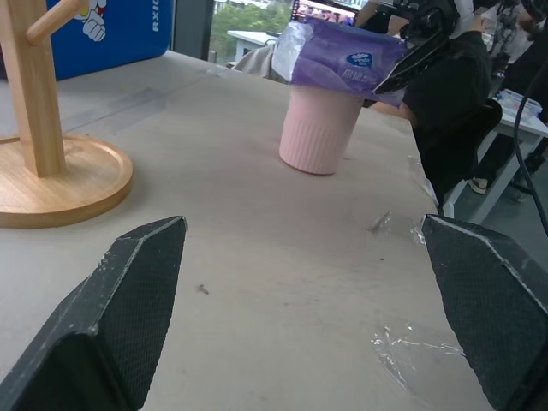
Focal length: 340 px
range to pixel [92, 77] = 47.2 centimetres
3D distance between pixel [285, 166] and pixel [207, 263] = 18.0 centimetres
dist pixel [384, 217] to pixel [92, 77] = 43.6 centimetres
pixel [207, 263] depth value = 22.5 centimetres
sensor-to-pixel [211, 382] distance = 16.0 centimetres
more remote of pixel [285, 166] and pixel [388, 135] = pixel [388, 135]
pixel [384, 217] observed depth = 32.9 centimetres
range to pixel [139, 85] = 49.3 centimetres
